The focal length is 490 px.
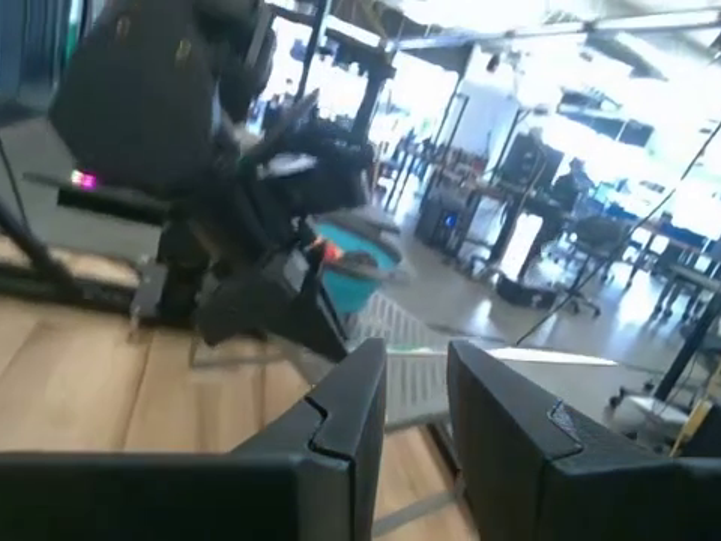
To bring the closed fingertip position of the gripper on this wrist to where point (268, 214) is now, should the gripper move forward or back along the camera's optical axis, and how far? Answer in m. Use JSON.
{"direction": "forward", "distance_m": 0.187}

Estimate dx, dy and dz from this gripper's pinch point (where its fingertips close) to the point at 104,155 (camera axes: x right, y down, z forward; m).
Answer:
(-0.123, -0.067, 0.100)

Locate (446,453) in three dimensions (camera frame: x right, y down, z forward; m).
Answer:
(0.117, 0.246, 0.647)

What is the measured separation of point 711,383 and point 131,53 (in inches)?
149.40

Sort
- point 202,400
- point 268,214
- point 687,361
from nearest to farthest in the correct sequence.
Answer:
point 268,214
point 202,400
point 687,361

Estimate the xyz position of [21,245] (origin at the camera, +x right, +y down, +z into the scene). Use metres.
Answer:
(-0.434, -0.032, 0.639)

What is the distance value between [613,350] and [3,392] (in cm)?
454.6

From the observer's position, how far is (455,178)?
519.1 centimetres

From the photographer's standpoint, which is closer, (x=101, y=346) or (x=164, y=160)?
(x=164, y=160)

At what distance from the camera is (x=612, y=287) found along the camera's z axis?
5.105 m

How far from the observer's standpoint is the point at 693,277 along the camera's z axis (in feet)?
10.432

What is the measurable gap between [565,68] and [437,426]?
5.266 metres

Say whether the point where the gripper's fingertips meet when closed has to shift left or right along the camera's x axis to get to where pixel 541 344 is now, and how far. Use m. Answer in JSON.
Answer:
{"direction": "right", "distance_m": 1.429}

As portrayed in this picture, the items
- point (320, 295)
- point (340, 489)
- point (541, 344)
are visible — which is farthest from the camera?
point (541, 344)

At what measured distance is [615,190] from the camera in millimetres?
4927

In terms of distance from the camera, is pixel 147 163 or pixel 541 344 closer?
pixel 147 163

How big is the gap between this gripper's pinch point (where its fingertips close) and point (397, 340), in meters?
0.467

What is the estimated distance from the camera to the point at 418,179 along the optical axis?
5.249 meters

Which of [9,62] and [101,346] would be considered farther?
[9,62]

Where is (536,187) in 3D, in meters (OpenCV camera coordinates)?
(1.872, -0.880, 5.064)

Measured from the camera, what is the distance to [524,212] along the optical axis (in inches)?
200.21

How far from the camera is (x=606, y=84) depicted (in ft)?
15.858

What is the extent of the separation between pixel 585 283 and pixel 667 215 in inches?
40.85

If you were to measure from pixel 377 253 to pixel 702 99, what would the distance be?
5.380m

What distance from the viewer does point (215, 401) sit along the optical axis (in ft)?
1.986

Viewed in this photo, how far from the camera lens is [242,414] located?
0.601 metres

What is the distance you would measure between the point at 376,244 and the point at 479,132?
15.845 ft
